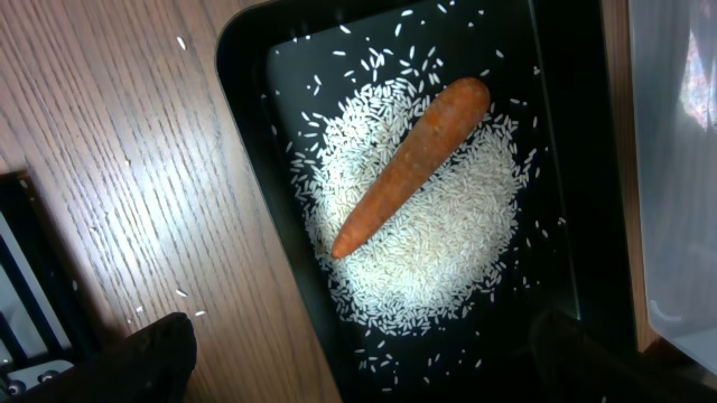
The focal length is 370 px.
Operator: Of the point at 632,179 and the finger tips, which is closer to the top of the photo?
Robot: The point at 632,179 is nearer the top of the photo than the finger tips.
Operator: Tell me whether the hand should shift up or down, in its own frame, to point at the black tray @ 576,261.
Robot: Move the gripper down.
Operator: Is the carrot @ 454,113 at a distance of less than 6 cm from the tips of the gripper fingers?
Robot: no
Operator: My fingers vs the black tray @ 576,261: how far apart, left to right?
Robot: Estimate: 150 mm right.
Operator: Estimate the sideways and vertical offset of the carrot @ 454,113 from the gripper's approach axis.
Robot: You'd move 50 mm right and 29 mm up.
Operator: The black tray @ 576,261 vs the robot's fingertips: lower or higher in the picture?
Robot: The black tray @ 576,261 is higher in the picture.
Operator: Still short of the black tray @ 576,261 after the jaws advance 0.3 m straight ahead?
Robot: no
